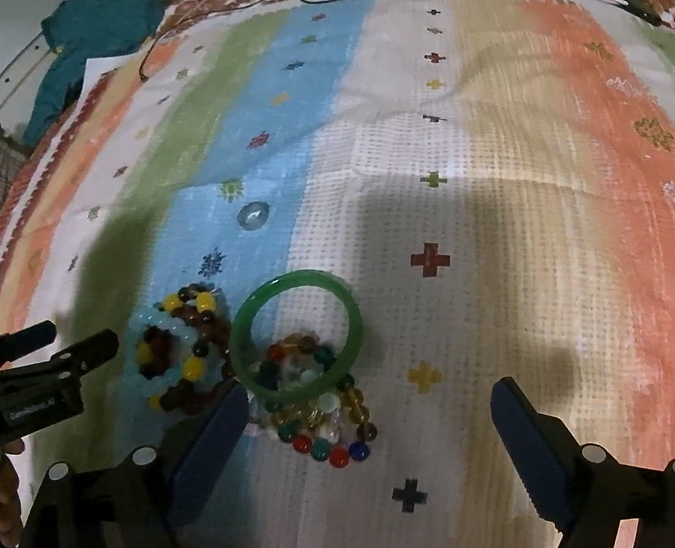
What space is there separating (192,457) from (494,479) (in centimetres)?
12.6

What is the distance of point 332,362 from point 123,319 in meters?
0.169

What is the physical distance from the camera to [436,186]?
0.197 meters

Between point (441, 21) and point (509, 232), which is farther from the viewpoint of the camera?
point (441, 21)

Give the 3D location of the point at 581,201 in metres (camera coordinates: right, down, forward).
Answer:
(0.146, -0.047, 0.168)

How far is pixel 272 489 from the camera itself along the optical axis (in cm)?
14.9

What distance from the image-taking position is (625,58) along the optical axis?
0.223 metres

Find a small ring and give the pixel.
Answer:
[252, 215]

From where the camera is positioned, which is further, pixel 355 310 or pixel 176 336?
pixel 176 336

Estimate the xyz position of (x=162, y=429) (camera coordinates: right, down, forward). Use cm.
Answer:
(-11.1, 9.3, 18.0)

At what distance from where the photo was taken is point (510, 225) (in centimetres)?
17.4

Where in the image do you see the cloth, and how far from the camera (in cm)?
[572,242], 15.9 cm

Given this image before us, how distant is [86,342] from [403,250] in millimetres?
190

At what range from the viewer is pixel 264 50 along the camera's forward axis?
1.155 feet

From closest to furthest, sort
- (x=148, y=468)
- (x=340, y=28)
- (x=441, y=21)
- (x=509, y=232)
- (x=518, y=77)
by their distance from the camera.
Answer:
(x=148, y=468), (x=509, y=232), (x=518, y=77), (x=441, y=21), (x=340, y=28)

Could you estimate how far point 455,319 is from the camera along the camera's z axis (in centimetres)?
16.1

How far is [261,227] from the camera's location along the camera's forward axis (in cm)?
22.1

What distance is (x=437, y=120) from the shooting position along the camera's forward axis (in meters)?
0.222

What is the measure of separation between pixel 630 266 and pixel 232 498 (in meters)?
0.257
